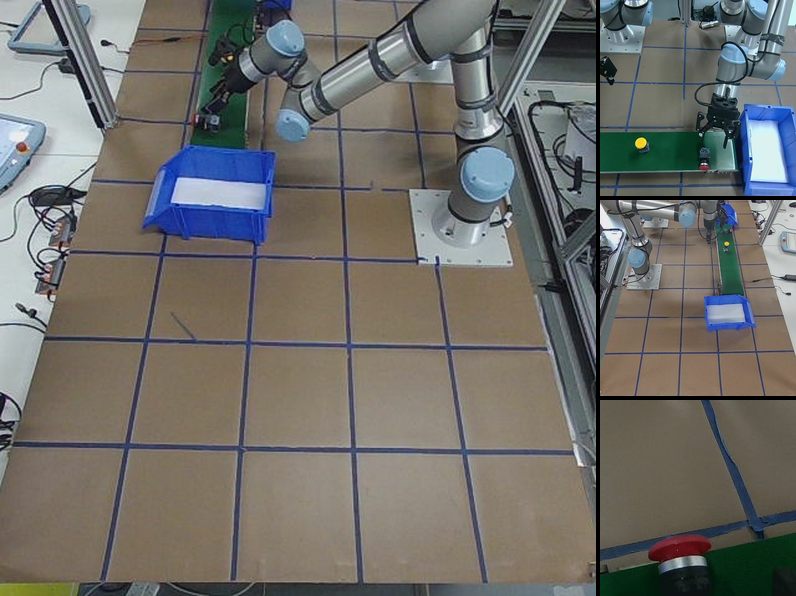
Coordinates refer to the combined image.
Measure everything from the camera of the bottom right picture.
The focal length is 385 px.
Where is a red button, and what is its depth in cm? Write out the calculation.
Location: (681, 551)
Opposite edges: (648, 552), (709, 541)
Size in pixels = √((709 − 648)² + (552 − 541)²) = 62 px
Actual size ≈ 4.2 cm
Distance = focal length × actual size ÷ size in pixels = 385 × 4.2 ÷ 62 = 26.1 cm
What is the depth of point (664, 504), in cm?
35.9
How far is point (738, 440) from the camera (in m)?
0.409
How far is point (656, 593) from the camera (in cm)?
23.7
